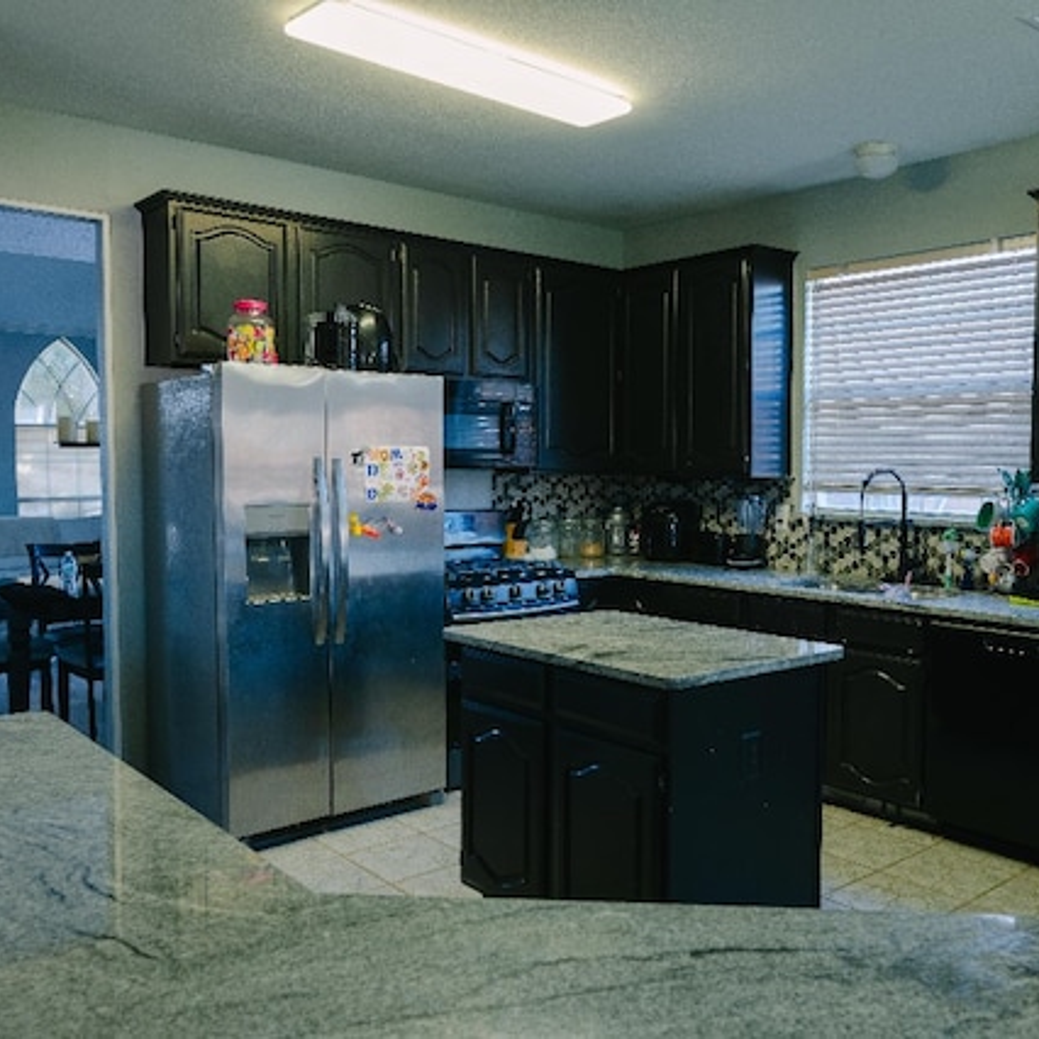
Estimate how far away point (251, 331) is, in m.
3.961
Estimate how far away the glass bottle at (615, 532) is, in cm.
582.4
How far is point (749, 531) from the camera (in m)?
5.281
